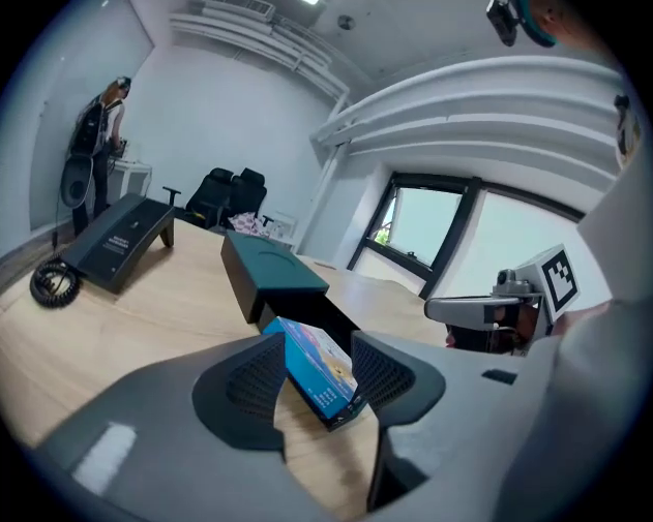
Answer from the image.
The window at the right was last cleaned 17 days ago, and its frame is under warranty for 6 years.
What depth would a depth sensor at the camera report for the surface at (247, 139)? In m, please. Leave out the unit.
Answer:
1.69
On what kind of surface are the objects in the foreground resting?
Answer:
A light wooden tabletop
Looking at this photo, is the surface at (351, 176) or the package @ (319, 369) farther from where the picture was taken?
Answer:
surface at (351, 176)
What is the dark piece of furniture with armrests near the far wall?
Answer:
An office chair
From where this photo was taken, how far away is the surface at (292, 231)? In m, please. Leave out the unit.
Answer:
2.48
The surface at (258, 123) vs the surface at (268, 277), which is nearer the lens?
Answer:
surface at (268, 277)
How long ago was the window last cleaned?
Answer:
17 days ago
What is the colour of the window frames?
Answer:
Black
